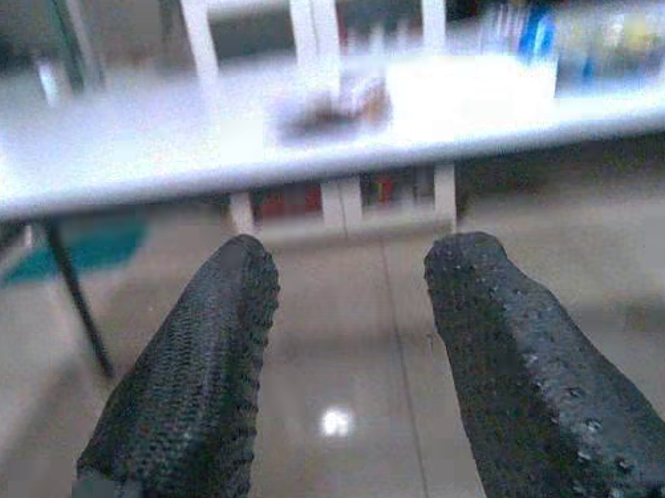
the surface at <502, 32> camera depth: 64 cm
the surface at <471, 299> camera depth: 8 cm
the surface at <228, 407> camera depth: 6 cm
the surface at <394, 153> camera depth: 44 cm
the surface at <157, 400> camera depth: 6 cm
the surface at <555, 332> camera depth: 7 cm
